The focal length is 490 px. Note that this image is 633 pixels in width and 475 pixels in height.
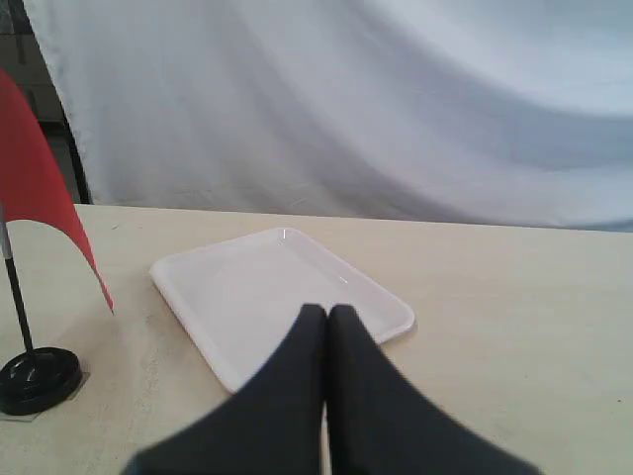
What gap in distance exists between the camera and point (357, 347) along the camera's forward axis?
9.3cm

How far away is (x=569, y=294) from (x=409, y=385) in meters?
0.507

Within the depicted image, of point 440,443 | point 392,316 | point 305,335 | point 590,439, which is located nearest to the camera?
point 440,443

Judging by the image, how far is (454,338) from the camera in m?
0.451

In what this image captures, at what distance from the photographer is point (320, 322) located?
0.345 ft

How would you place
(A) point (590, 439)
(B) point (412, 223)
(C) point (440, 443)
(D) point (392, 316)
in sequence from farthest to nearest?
(B) point (412, 223), (D) point (392, 316), (A) point (590, 439), (C) point (440, 443)

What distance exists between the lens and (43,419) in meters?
0.366

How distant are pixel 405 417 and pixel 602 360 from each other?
1.439ft

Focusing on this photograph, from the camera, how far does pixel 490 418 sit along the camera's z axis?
1.206ft

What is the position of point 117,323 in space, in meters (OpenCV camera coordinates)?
(-0.191, 0.101, 0.474)

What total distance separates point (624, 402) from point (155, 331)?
40.1 cm

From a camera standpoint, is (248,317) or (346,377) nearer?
(346,377)

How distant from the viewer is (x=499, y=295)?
516mm

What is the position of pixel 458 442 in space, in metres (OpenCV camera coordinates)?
(0.018, 0.028, 0.062)

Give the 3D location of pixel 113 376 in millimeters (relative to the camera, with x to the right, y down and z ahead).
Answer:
(-168, 131, 408)

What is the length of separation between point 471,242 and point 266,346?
0.318 m

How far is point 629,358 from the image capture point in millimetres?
427

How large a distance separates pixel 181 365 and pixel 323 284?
0.575 ft

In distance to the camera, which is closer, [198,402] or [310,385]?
[310,385]

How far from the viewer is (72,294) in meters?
0.519

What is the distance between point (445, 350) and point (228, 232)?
1.091ft

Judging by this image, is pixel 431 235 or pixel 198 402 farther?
pixel 431 235

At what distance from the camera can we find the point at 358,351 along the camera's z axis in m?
0.092
